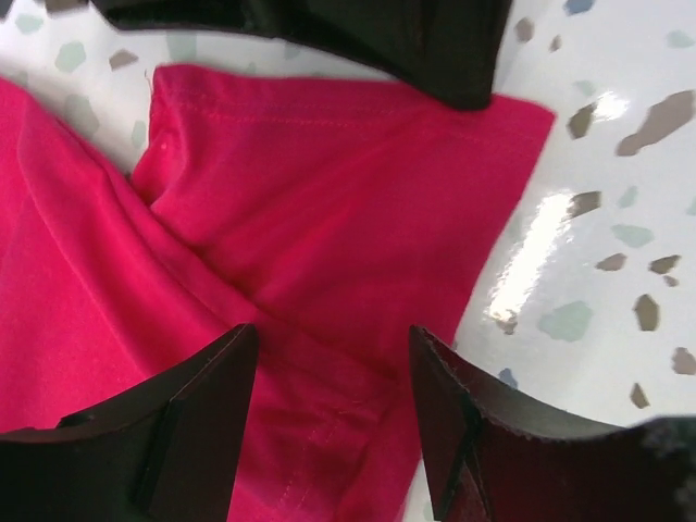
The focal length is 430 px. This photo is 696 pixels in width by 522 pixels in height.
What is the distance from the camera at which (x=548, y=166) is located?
158 mm

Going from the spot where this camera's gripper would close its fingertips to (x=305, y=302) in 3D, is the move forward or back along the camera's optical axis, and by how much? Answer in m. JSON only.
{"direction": "forward", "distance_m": 0.020}

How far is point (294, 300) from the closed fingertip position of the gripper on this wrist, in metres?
0.027

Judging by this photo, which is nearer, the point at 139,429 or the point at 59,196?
the point at 139,429

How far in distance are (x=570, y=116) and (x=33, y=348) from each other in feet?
0.773

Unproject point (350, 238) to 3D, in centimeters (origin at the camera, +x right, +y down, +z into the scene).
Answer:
(-0.2, -1.0, 16.3)

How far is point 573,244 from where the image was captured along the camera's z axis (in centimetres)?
15.9

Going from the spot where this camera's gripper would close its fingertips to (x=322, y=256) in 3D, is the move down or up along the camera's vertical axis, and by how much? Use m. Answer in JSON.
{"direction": "up", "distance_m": 0.028}

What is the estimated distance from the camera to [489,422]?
0.070 m

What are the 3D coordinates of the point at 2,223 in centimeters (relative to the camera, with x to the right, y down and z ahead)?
(-15.6, -1.8, 18.5)

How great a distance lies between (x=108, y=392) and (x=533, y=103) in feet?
0.671

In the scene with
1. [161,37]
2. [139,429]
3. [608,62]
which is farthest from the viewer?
[161,37]

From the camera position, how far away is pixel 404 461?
0.548ft

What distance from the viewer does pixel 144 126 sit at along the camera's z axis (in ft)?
0.598

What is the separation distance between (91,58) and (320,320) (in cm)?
15.2

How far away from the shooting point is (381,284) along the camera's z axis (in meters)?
0.164

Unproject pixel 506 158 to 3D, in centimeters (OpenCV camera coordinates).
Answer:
(5.6, -3.9, 15.6)

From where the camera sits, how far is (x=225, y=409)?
0.110 meters

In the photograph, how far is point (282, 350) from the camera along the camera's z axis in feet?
0.549

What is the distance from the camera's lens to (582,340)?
0.162m

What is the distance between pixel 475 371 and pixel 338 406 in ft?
0.259

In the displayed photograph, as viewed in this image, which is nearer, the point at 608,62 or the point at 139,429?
the point at 139,429

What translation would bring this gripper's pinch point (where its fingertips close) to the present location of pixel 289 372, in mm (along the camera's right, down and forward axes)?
(-17, 18, 18)

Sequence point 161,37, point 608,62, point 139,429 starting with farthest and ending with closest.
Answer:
point 161,37, point 608,62, point 139,429

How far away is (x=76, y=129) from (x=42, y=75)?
0.029 metres

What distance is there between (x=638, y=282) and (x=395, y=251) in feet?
0.301
